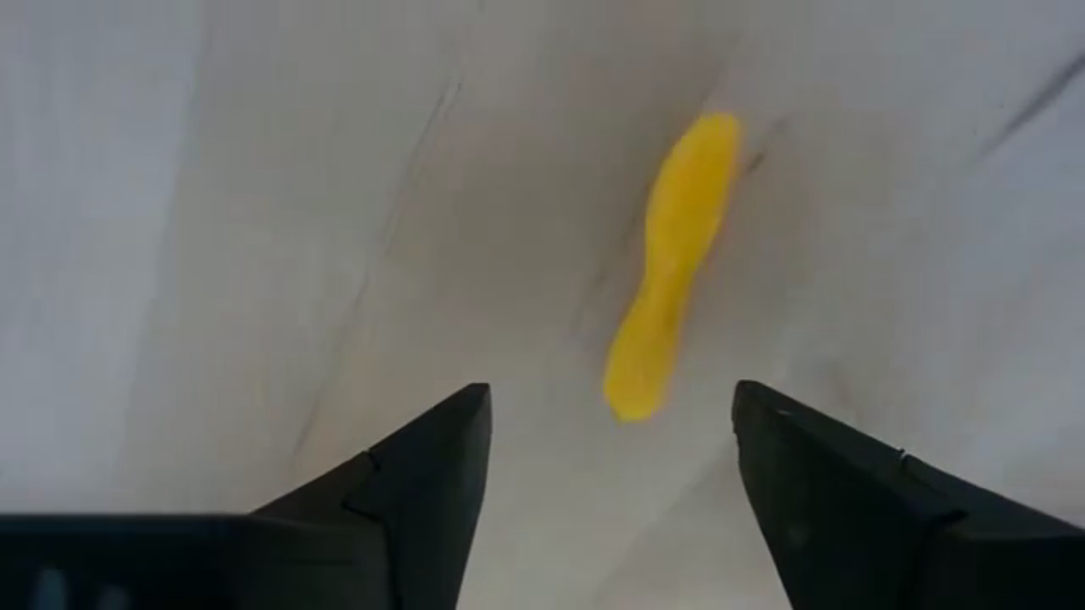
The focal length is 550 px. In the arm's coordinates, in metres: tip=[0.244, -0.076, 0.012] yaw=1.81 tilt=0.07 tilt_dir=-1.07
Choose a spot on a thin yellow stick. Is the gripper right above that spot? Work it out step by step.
Thin yellow stick: pixel (673, 261)
Spot straight below the gripper: (596, 339)
Gap right in the image ≈ 0.018 m
Gap up in the image ≈ 0.022 m
Image right, in the arm's axes = (cos(yaw), sin(yaw)) = (cos(1.81), sin(1.81)) = (-0.237, 0.972)
Image up, in the arm's axes = (-sin(yaw), cos(yaw)) = (-0.972, -0.237)
Move = gap right * image right + gap up * image up = 0.018 * (-0.237, 0.972) + 0.022 * (-0.972, -0.237) = (-0.026, 0.012) m
New position = tip + move = (0.244, -0.076) + (-0.026, 0.012) = (0.218, -0.064) m
Distance to move = sqrt((-0.026)^2 + 0.012^2) = 0.029 m
Lined up (within 0.02 m)? 0.029 >= 0.02, so no
